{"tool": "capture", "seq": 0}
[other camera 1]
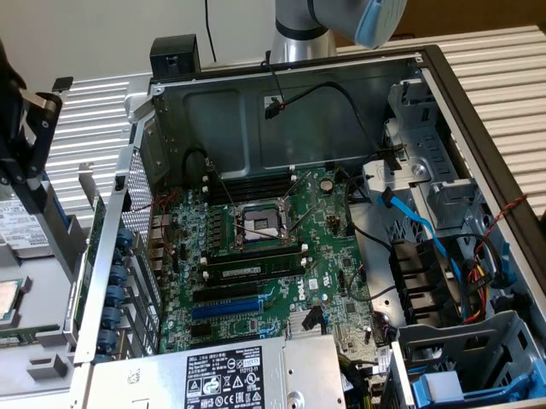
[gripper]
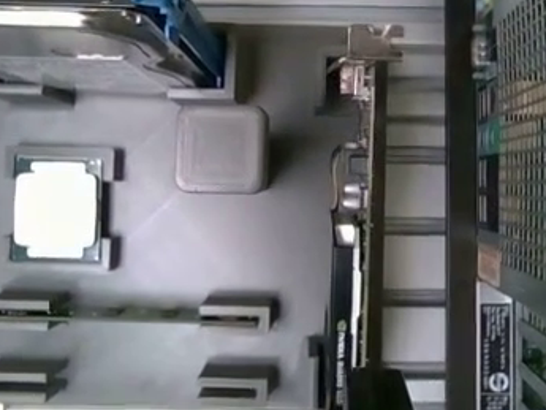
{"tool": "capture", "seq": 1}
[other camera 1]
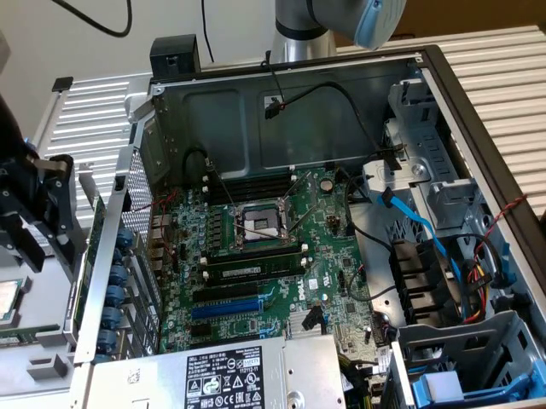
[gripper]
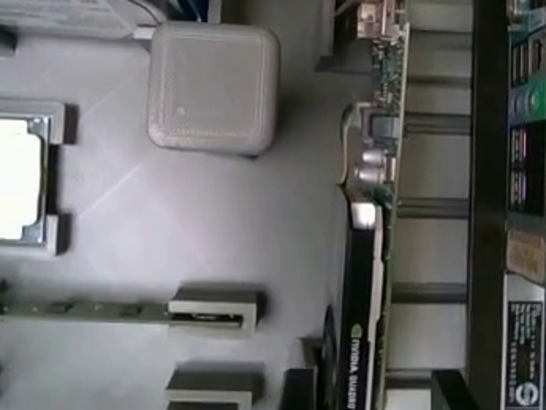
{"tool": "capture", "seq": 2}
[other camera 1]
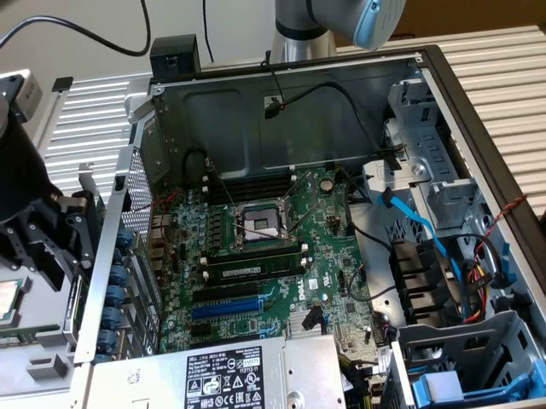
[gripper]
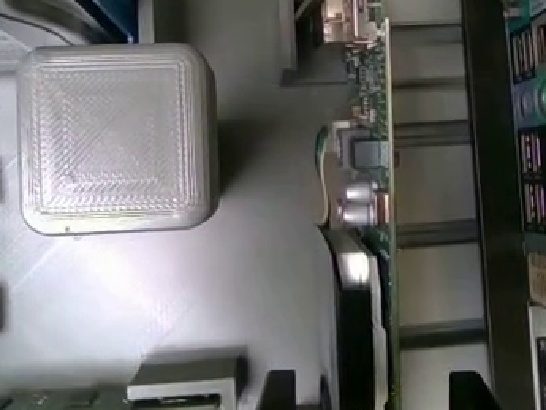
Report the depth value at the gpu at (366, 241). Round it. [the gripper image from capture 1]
8 inches or so.
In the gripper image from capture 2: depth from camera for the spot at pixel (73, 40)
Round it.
About 7 inches from the camera.
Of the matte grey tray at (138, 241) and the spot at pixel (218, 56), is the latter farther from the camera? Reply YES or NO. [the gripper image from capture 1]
NO
